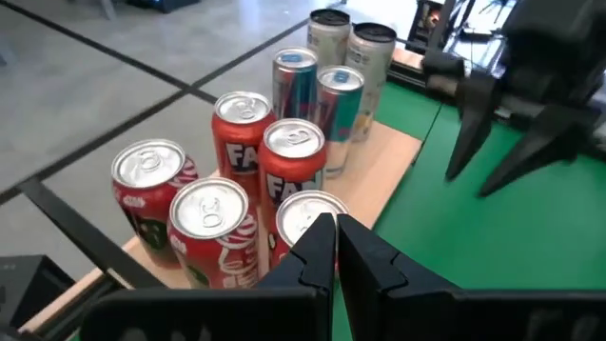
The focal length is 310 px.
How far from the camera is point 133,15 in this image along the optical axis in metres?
2.653

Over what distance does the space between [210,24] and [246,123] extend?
2.720m

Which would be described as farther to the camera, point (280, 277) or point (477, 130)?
point (477, 130)

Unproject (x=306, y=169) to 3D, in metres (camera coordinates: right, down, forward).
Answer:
(0.003, -0.001, 0.267)

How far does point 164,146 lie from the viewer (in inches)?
9.94

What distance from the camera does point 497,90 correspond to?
0.818 feet

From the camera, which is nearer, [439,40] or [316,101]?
[316,101]

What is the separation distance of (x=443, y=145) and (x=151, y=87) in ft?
6.118

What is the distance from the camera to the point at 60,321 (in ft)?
0.921

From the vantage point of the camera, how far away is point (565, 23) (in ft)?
0.647

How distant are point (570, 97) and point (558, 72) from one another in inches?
0.82

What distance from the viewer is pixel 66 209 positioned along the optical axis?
0.629ft

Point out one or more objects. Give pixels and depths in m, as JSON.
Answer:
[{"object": "red cans", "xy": [289, 161], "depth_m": 0.264}]

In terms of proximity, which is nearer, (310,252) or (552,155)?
(310,252)

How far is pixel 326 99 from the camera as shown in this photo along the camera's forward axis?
33.4 centimetres

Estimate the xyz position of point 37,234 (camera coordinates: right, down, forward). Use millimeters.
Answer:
(-1020, 247, 1177)

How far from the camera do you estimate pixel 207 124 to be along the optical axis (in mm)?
1697

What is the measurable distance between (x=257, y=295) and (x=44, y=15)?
11.449ft
